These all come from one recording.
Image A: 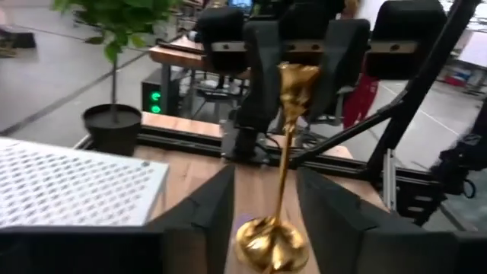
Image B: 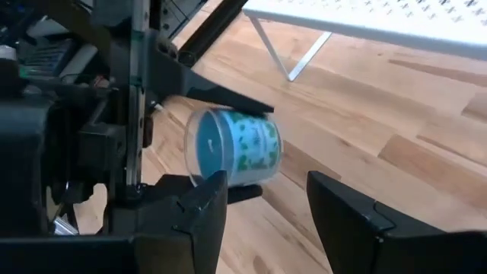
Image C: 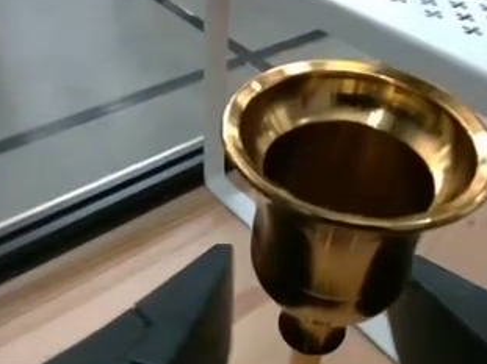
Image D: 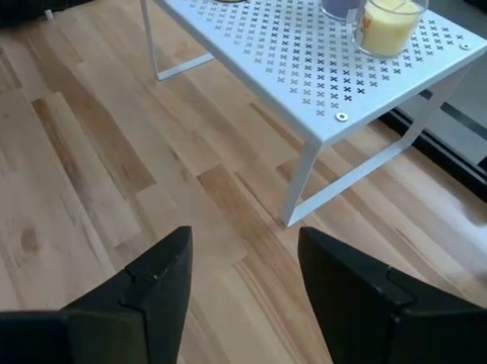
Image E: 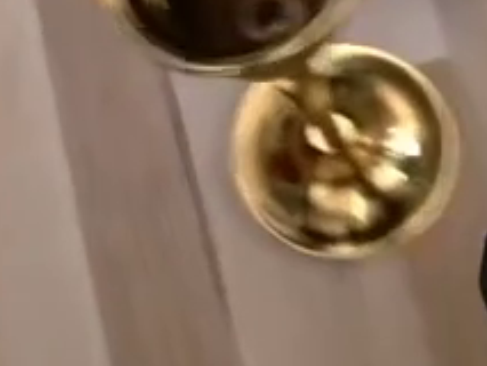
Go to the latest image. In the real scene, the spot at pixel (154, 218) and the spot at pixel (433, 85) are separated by 10.1 cm, point to point.
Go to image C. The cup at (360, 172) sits 8.9 cm from the camera.
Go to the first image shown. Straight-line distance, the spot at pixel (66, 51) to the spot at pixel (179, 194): 444.8 cm.
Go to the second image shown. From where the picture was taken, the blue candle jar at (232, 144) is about 13.1 cm away.
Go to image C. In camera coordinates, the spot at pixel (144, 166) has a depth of 35.1 cm.
